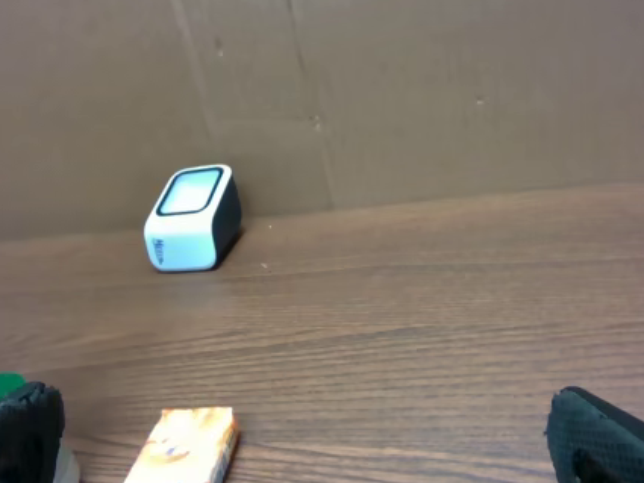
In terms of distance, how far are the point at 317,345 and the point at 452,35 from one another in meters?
0.369

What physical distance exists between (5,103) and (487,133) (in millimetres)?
682

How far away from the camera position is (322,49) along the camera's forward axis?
0.573 metres

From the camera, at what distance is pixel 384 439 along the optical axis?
316 mm

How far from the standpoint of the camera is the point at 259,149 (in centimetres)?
65.2

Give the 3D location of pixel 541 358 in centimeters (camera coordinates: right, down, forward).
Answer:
(15.6, 8.3, 35.1)

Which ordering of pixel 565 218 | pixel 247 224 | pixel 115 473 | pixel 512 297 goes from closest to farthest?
pixel 115 473, pixel 512 297, pixel 565 218, pixel 247 224

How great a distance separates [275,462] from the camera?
0.315 meters

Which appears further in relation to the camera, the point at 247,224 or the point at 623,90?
the point at 247,224

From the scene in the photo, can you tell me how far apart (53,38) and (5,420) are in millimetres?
712

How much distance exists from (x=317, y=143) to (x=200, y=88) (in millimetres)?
167

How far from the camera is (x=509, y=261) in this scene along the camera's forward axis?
1.545 ft

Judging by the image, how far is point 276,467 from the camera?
1.025ft

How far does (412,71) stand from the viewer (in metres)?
0.564

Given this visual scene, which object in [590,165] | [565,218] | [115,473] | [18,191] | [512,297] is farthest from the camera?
[18,191]

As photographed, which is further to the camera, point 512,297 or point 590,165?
point 590,165

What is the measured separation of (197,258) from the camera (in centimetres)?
56.6

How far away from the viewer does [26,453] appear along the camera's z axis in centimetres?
8.3

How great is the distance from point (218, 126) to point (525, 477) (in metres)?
0.533

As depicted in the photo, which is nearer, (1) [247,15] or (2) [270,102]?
(1) [247,15]

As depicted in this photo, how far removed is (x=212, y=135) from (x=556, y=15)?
430 millimetres

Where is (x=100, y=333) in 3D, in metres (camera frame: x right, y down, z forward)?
(-0.224, 0.093, 0.495)

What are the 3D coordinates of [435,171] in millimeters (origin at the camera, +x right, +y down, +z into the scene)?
(142, -87, 615)
